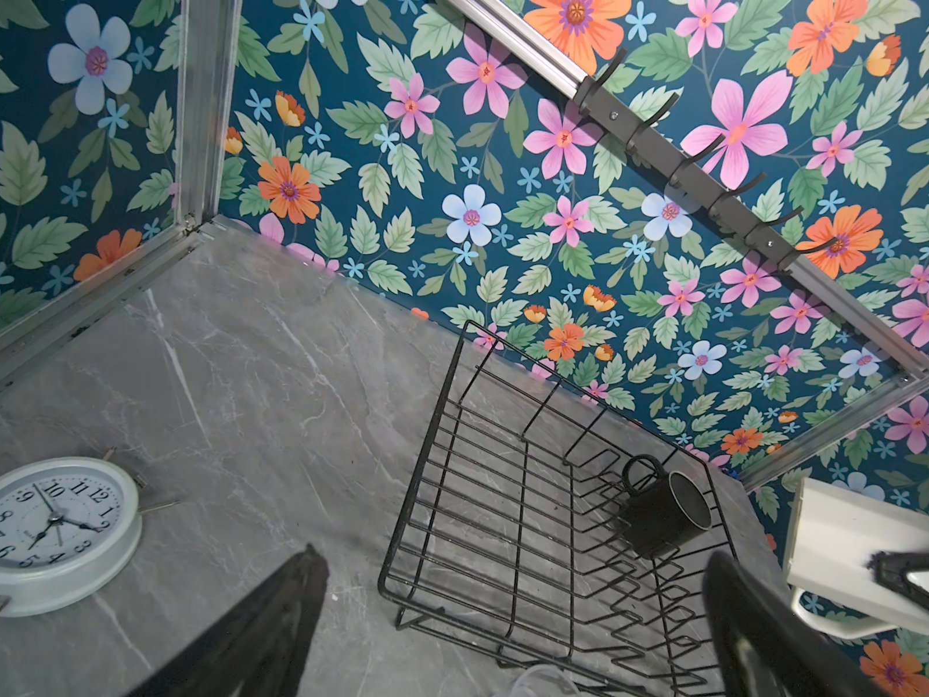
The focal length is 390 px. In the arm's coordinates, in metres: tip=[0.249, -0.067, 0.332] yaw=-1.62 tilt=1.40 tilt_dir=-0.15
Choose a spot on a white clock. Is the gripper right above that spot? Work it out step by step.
White clock: at (52, 530)
Where the gripper would land: below the picture
Offset right in the picture ≈ -0.182 m
Offset up in the picture ≈ 0.096 m
Picture right, in the arm's axes = (cos(yaw), sin(yaw)) = (cos(-1.62), sin(-1.62)) = (-0.049, -0.999)
Picture up, in the arm's axes = (-sin(yaw), cos(yaw)) = (0.999, -0.049)
Move = offset right × picture right + offset up × picture up = -0.182 × (-0.049, -0.999) + 0.096 × (0.999, -0.049) = (0.105, 0.177) m
Goal = tip + move = (0.249, -0.067) + (0.105, 0.177) = (0.354, 0.110) m
Length of the move = √(0.105² + 0.177²) = 0.206 m
Lined up (within 0.02 m)? 0.206 ≥ 0.02, so no
